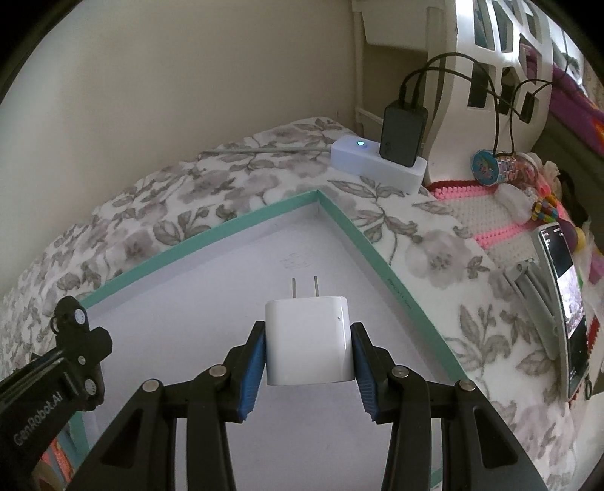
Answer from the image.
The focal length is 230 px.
1. From the camera, how far is the white power strip located at (377, 161)?
23.1 centimetres
2. So which is further, the pink knitted mat located at (490, 211) or the white wall charger located at (308, 340)?
the pink knitted mat
3. Which one is less deep in the scene, pixel (122, 179) or pixel (182, 402)?
pixel (182, 402)
4. Estimate depth: pixel (239, 319).
16.2 centimetres
